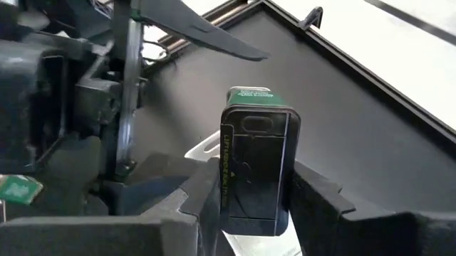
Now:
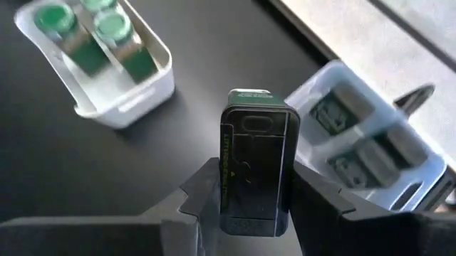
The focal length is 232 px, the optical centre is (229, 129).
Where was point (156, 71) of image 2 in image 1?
hidden
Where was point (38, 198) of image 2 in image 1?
out of view
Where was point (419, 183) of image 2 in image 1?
out of view
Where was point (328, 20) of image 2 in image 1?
[430, 82]
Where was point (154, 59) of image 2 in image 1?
hidden
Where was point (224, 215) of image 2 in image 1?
on the gripper
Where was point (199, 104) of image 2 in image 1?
hidden
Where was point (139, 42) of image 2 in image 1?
hidden
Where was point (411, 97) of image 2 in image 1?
out of view
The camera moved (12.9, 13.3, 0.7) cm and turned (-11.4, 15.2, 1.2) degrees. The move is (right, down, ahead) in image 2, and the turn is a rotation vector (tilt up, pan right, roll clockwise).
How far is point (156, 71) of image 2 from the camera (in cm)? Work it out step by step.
Match in image 1: hidden, so can't triangulate
Estimated depth ≈ 37.6 cm
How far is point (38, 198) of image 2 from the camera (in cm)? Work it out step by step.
Match in image 1: out of view, so can't triangulate
Estimated depth ≈ 32.6 cm
